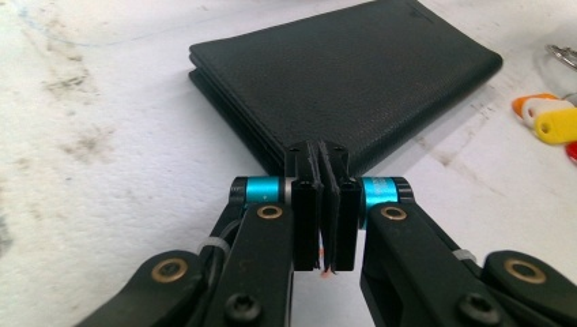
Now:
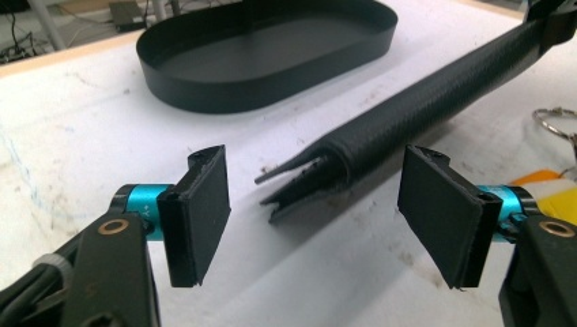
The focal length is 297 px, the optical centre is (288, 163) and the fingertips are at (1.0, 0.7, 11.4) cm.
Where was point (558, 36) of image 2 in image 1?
out of view
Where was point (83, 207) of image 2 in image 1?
[85, 36]
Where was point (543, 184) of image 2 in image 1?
[546, 102]
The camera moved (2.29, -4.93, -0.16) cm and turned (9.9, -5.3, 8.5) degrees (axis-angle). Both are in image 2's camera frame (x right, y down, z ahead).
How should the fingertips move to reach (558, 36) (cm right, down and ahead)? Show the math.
In image 1: out of view, so can't triangulate
Depth ≈ 16.1 cm
Right of the camera ≈ 14.8 cm
Down from the camera ≈ -7.0 cm
From the fingertips = (right, down, depth) - fingertips = (14.8, -7.0, 16.1) - (1.0, 0.7, 11.4) = (13.8, -7.7, 4.7) cm
Between the fingers? no
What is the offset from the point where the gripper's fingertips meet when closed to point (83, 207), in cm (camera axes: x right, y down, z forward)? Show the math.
In image 1: (85, 36)
Lens distortion: small
Corrected for the turn = (85, 36) rotated by (-9.9, 5.3, -8.5) degrees = (120, 124)
Disparity in y = 124 - 207 = -83 px
Pixels from centre = 124 - 163 = -39 px
Depth = (focal length * move down - pixels from centre * move ahead) / disparity = (297 * (-4.93) - (-39) * (-0.16)) / (-83) = (-1464.21 - 6.24) / (-83) = -1470.45 / (-83) = 17.7 cm
Right of the camera ≈ -12.4 cm
Down from the camera ≈ 2.7 cm
From the fingertips = (right, down, depth) - fingertips = (-12.4, 2.7, 17.7) - (1.0, 0.7, 11.4) = (-13.4, 2.0, 6.3) cm
Between the fingers? no
